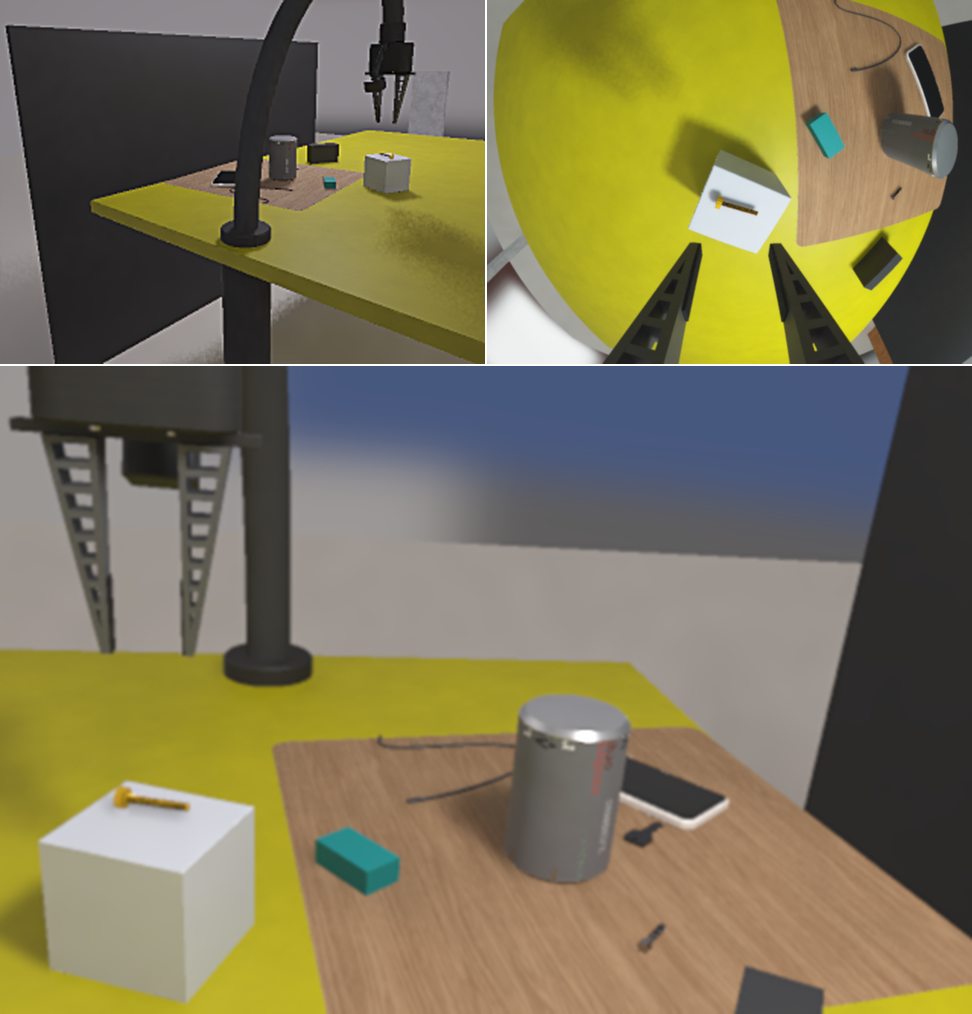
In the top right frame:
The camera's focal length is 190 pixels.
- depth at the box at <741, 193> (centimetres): 17.3
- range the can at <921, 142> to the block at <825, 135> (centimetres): 12.7
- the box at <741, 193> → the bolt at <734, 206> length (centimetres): 1.4
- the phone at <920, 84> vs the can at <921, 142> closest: can
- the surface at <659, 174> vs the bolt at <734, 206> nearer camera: bolt at <734, 206>
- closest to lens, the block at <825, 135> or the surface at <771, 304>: block at <825, 135>
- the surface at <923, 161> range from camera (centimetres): 14.2
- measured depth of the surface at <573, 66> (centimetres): 19.3
